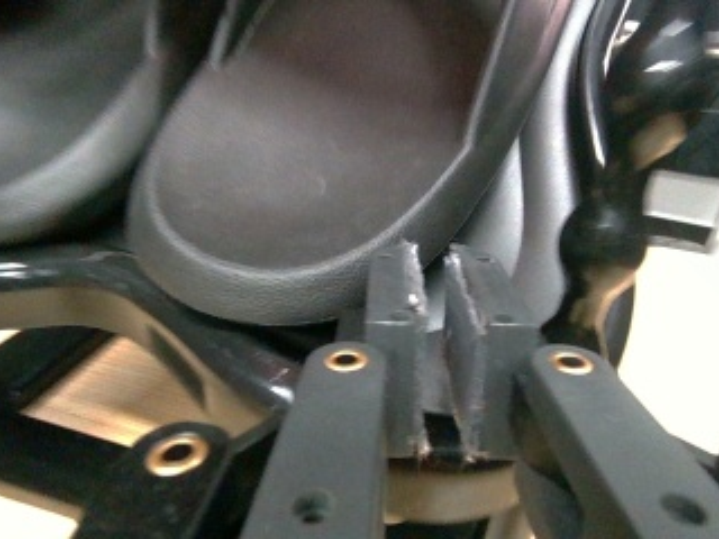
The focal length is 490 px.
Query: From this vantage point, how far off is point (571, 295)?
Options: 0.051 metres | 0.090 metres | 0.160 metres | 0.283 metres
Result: 0.090 metres
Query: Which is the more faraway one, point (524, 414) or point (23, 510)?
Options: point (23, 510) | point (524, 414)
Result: point (23, 510)
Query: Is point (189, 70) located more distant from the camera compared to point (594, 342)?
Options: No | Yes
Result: Yes
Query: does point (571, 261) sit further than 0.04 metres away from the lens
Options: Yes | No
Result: Yes
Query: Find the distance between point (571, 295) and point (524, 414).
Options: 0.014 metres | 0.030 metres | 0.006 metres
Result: 0.030 metres
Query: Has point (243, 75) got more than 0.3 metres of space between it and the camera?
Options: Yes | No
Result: No
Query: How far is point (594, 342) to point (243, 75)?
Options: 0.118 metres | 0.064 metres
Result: 0.118 metres
